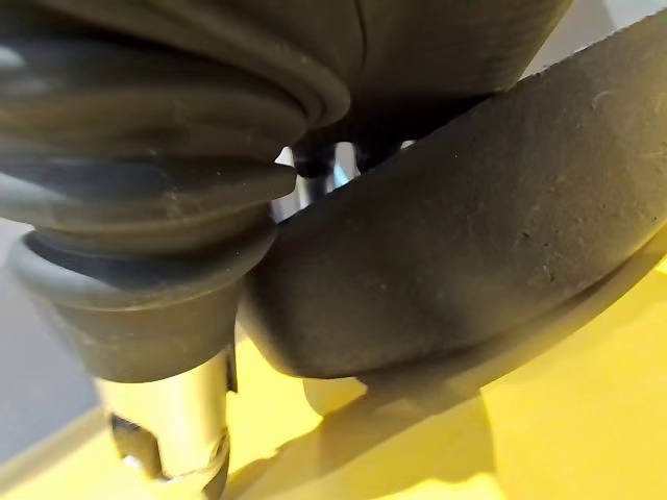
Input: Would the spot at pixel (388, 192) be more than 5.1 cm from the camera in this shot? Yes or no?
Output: Yes
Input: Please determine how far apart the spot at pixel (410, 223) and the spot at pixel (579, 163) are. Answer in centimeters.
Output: 4.9
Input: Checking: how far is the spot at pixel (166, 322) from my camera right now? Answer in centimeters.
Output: 6.3
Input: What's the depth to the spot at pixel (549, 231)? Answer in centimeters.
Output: 9.2
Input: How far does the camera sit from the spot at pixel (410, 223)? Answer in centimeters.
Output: 8.8
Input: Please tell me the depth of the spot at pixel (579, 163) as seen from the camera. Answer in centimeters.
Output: 8.6
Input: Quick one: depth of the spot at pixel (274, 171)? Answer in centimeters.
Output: 6.5
